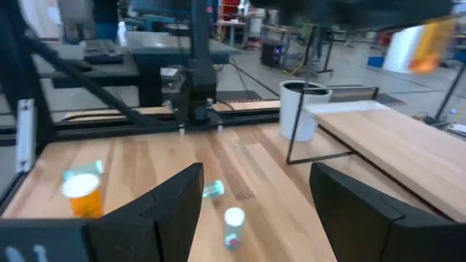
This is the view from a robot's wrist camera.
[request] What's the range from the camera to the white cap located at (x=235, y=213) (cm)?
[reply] Approximately 32.5 centimeters.
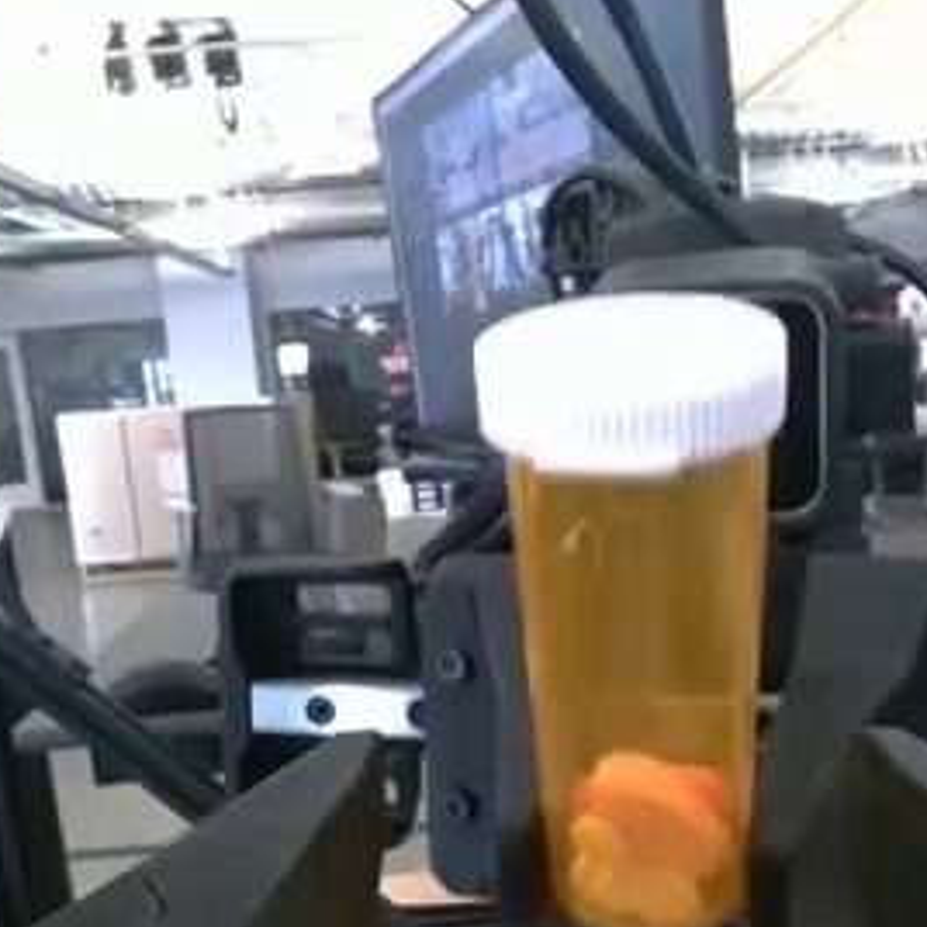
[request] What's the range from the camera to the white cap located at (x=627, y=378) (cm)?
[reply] Approximately 9.2 centimeters.
